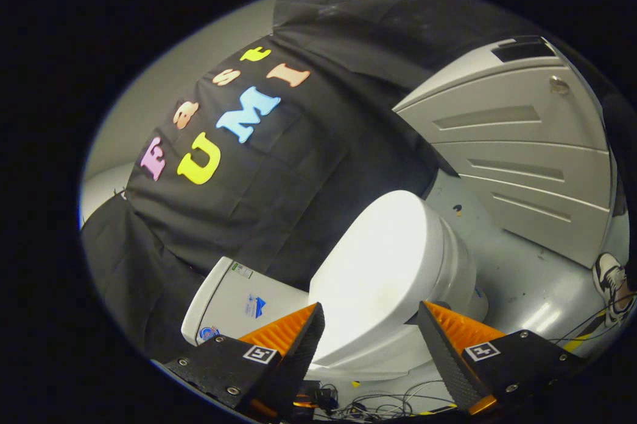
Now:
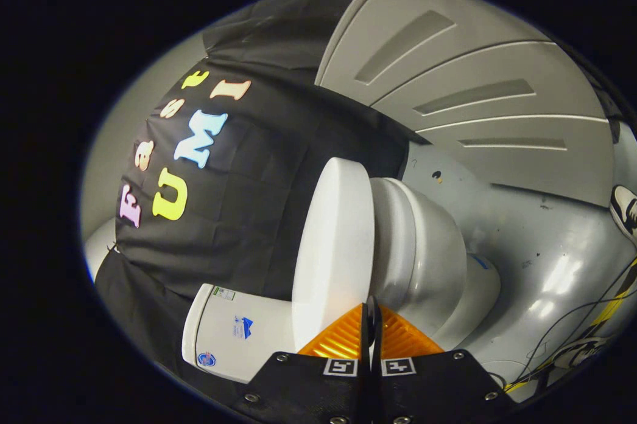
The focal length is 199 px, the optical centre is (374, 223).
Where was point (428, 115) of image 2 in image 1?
[476, 167]
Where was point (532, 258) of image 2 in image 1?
[518, 296]
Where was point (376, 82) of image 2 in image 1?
[449, 131]
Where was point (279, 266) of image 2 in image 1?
[287, 254]
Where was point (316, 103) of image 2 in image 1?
[365, 110]
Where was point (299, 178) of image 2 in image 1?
[332, 178]
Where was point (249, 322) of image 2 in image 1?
[262, 303]
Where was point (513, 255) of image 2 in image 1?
[503, 290]
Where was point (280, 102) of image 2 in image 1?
[335, 101]
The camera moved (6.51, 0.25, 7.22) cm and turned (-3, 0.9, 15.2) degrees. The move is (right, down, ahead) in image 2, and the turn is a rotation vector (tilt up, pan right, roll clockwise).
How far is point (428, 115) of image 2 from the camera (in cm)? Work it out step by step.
Same point in image 1: (476, 167)
Lens distortion: too large to triangulate
Estimated depth ≈ 24.5 cm
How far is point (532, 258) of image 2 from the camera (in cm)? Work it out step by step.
Same point in image 1: (518, 296)
Lens distortion: too large to triangulate
Estimated depth ≈ 32.3 cm
